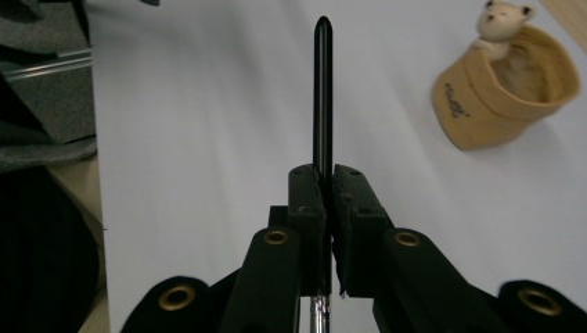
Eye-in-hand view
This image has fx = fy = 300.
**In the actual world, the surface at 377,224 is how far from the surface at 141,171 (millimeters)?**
243mm

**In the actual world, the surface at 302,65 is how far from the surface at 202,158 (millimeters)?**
138mm

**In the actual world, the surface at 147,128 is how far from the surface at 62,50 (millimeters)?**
1354mm

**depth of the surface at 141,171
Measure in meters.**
0.262m or so.

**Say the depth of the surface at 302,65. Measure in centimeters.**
30.9cm from the camera.

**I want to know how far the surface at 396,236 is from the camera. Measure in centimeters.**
About 6.9cm from the camera.

